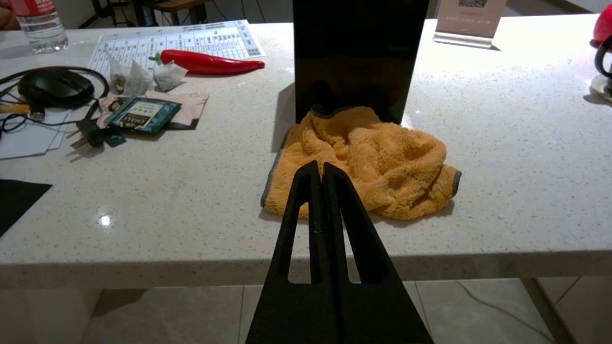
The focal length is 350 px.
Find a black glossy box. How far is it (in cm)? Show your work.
Pixel: (358, 31)
Opposite edges: (295, 58), (415, 58)
Size in pixels = 415 - 295 = 120 px
Physical size ~ 13.2 cm
Depth = focal length * physical size / size in pixels = 350 * 13.2 / 120 = 38.5 cm
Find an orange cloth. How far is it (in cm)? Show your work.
Pixel: (389, 157)
Opposite edges: (278, 158), (451, 166)
Size in pixels = sqrt((451 - 278)**2 + (166 - 158)**2) = 173 px
Physical size ~ 17.2 cm
Depth = focal length * physical size / size in pixels = 350 * 17.2 / 173 = 34.8 cm
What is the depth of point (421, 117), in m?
0.455
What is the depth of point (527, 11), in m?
1.124
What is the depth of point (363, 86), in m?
0.408
